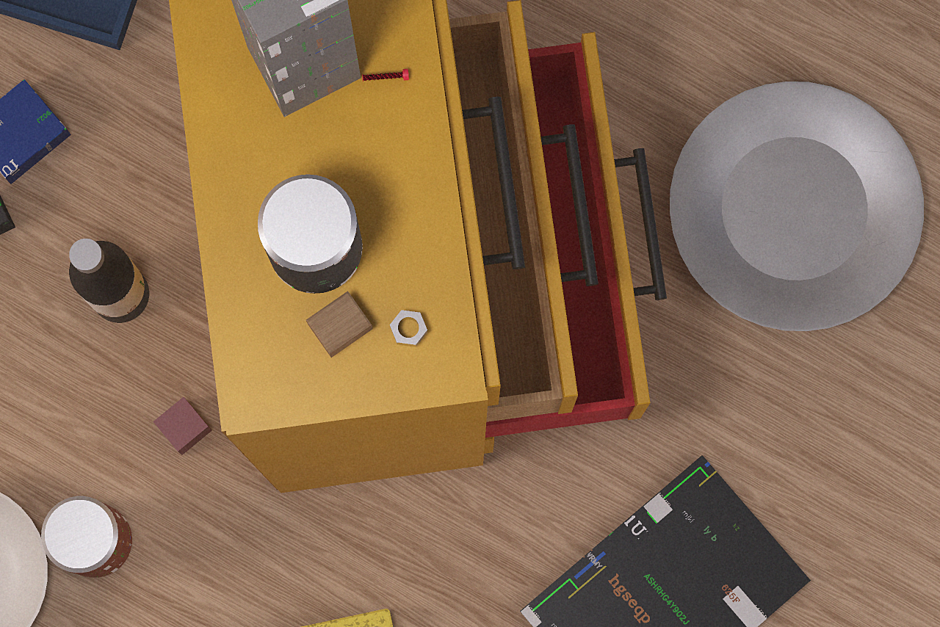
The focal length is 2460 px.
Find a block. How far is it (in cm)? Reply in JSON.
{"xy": [339, 324], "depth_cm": 190.6}
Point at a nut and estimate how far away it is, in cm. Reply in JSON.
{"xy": [404, 317], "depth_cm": 191.8}
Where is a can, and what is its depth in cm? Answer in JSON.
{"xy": [86, 537], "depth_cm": 236.4}
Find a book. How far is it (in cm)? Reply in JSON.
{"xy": [676, 565], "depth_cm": 246.1}
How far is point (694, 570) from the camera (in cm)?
246.0
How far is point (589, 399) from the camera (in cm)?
234.4
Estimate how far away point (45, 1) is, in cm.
255.4
